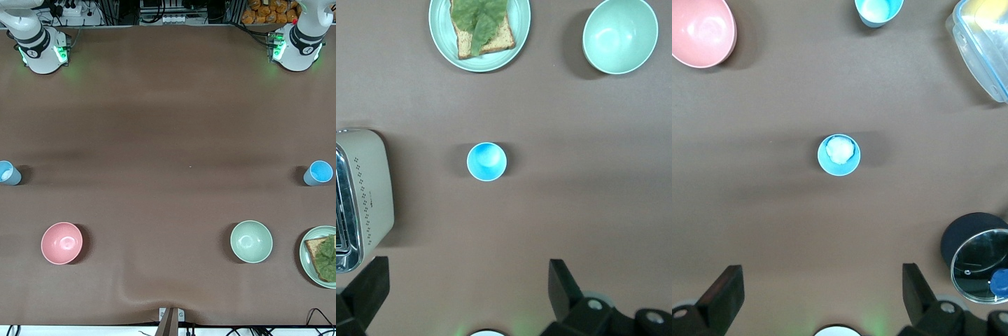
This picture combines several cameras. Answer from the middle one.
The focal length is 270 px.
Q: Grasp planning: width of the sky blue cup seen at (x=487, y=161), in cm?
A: About 8.4 cm.
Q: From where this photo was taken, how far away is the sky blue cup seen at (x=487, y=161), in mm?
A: Depth: 605 mm.
